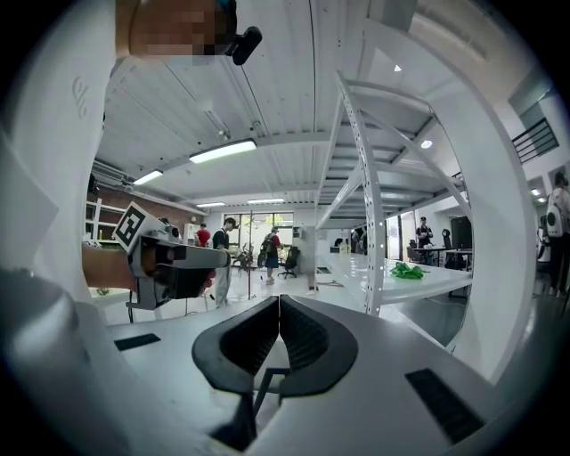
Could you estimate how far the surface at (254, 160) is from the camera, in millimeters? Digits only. 2604
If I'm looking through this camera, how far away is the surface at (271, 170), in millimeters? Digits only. 3011
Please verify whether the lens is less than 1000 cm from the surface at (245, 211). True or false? true
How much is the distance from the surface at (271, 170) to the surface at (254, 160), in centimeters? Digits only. 51.9
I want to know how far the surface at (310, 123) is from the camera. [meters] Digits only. 1.678
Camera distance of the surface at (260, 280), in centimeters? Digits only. 380.6
